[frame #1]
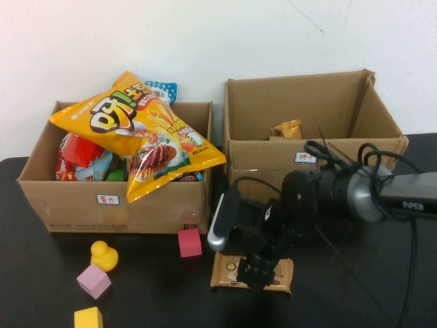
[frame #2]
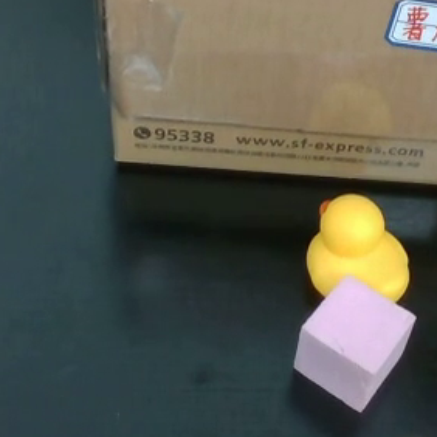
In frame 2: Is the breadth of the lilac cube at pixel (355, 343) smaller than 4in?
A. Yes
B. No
A
